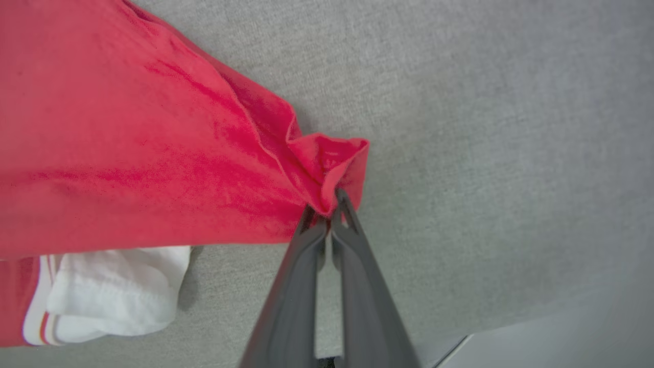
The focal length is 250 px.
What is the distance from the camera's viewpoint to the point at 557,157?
116 millimetres

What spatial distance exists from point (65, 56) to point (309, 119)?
0.522ft

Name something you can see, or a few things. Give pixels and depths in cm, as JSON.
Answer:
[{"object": "garment", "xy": [127, 154], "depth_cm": 14.6}]

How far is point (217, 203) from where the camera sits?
14.3 cm

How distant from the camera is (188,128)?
137 mm

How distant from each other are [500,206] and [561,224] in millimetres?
31

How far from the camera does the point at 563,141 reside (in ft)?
0.377

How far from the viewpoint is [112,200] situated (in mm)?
150

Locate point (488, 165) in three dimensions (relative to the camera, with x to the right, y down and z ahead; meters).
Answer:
(0.079, -0.007, 0.120)

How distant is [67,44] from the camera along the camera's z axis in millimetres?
142

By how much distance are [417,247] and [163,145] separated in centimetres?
15.1

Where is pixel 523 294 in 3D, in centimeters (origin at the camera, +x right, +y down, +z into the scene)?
(10.1, 5.8, 12.3)

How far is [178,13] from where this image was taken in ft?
0.441

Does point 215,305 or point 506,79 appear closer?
point 506,79

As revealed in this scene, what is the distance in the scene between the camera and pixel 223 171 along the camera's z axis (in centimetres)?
13.9

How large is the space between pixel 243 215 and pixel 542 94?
0.537 feet

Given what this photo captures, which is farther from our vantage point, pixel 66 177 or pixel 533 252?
pixel 66 177
